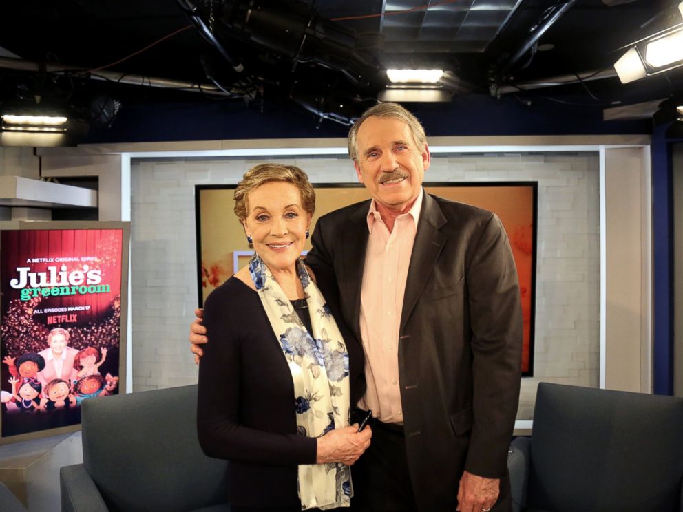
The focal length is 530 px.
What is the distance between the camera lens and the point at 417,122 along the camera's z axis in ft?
5.66

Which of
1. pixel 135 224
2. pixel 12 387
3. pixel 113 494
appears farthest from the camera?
pixel 135 224

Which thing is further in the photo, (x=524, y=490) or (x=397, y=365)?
(x=524, y=490)

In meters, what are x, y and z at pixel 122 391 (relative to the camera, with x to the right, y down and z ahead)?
(-1.47, 0.91, 3.57)

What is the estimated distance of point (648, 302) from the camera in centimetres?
388

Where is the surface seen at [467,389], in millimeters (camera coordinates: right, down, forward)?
(397, 424, 1680)

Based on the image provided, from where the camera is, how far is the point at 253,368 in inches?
60.0

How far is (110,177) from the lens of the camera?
4109mm

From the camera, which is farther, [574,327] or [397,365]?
[574,327]

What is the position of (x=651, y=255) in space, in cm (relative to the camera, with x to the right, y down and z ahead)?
(226, 0, 387)

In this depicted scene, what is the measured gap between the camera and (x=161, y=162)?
4492 mm

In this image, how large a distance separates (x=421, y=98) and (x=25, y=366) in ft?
9.67

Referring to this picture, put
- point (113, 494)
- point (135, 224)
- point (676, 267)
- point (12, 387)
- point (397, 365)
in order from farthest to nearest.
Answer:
point (135, 224) > point (676, 267) > point (12, 387) > point (113, 494) > point (397, 365)

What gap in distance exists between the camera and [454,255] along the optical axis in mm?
1643

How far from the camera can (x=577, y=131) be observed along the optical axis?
392 cm

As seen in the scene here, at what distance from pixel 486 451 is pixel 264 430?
66 centimetres

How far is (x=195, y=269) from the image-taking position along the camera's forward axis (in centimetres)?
450

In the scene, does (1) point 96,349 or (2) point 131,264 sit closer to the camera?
(1) point 96,349

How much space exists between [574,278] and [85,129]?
3.81 m

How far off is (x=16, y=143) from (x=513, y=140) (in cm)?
337

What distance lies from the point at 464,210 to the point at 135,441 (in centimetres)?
202

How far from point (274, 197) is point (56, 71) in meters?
2.62

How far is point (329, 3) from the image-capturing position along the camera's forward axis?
307 cm
